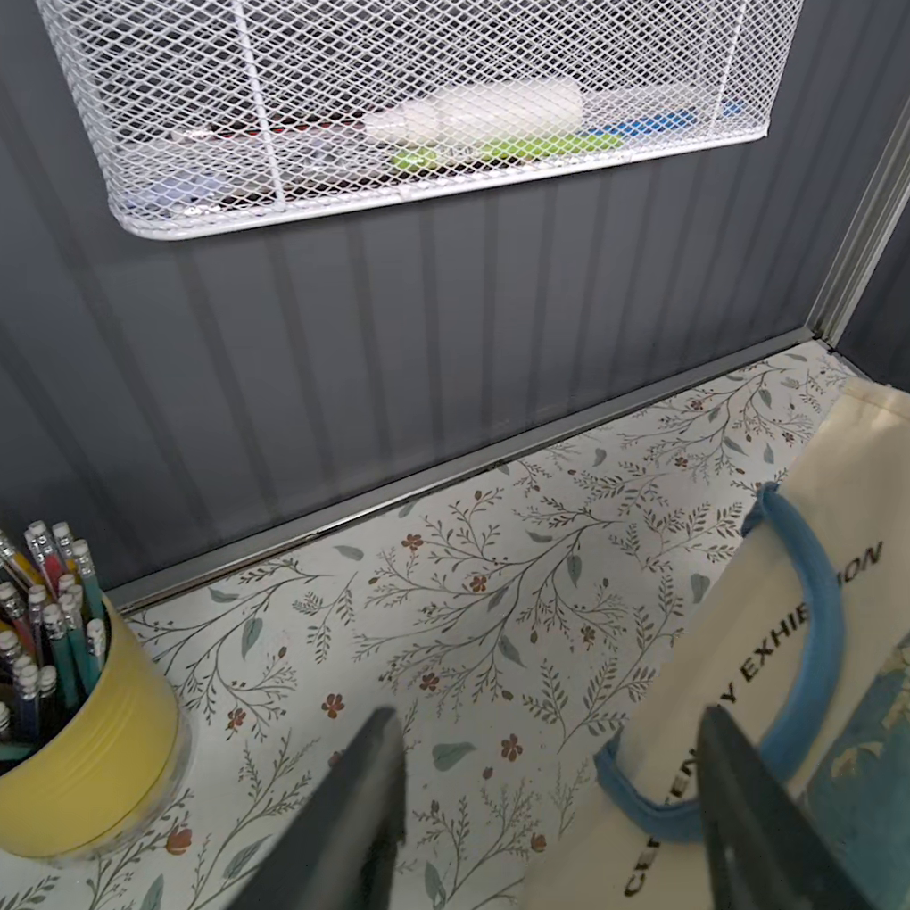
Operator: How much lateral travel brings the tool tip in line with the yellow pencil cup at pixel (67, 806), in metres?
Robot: left 0.256
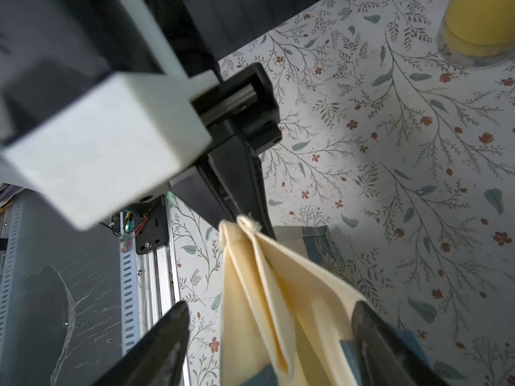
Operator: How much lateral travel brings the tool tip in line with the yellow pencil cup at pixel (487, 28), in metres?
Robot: right 0.266
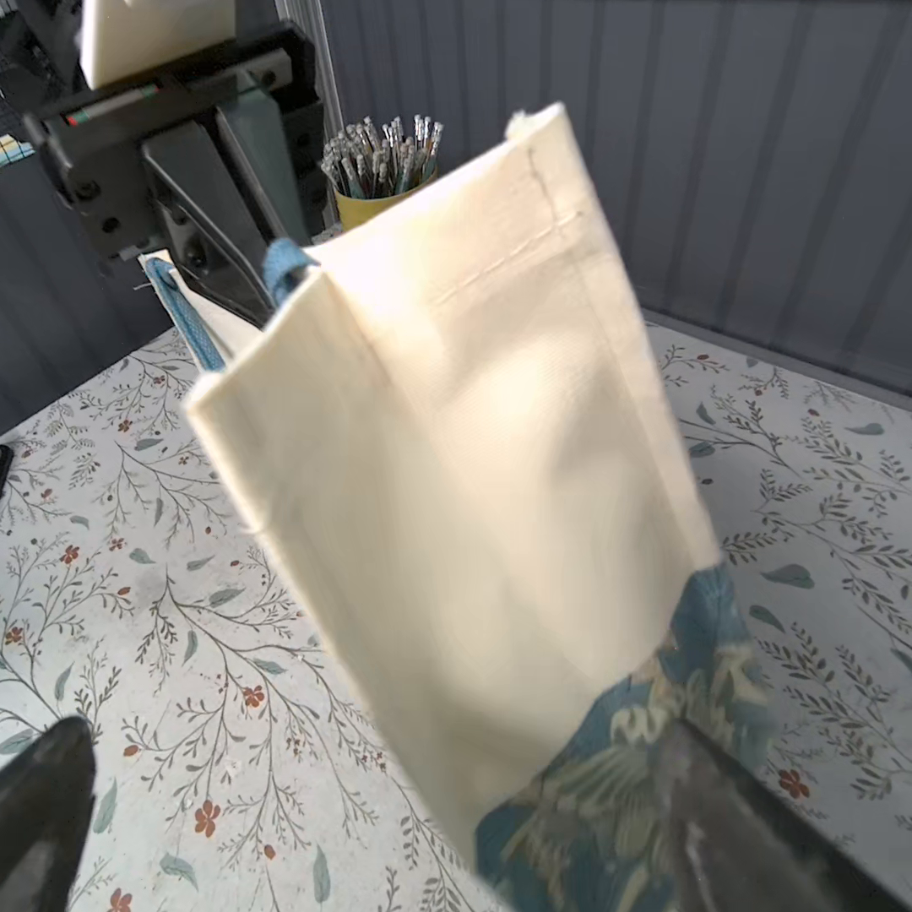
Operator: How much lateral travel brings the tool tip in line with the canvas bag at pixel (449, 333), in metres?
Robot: right 0.014
